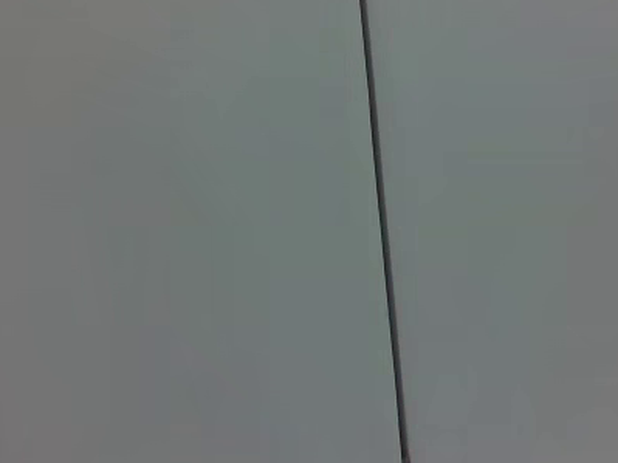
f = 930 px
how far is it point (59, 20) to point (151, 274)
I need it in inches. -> Close to 4.7 in.
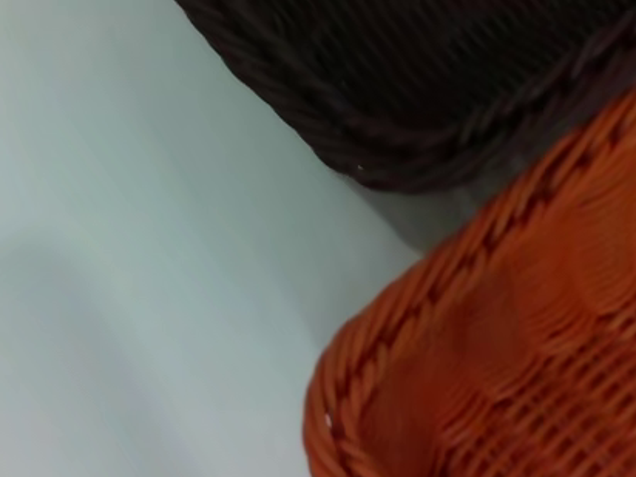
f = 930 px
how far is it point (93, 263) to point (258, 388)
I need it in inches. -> Close to 3.0 in.
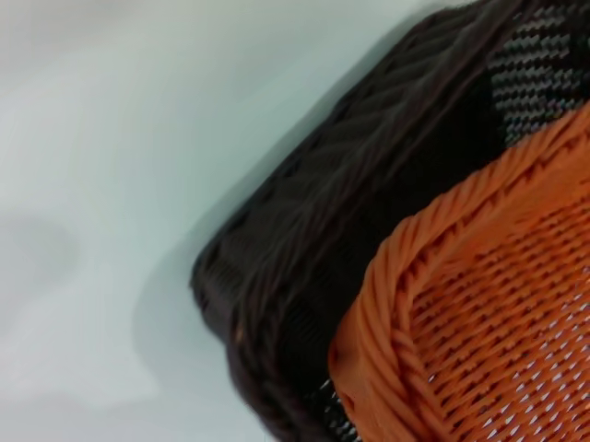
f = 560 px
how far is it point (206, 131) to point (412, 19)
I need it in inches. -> Close to 6.2 in.
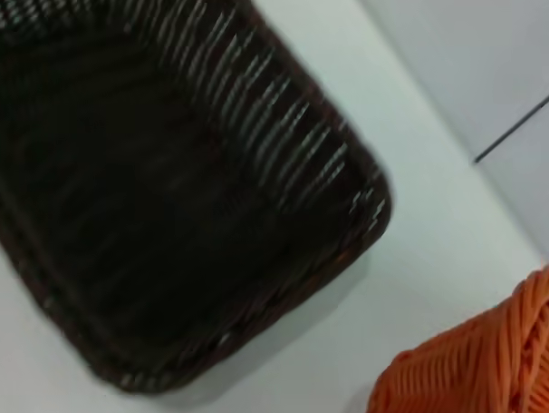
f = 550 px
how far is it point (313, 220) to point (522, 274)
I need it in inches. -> Close to 8.1 in.
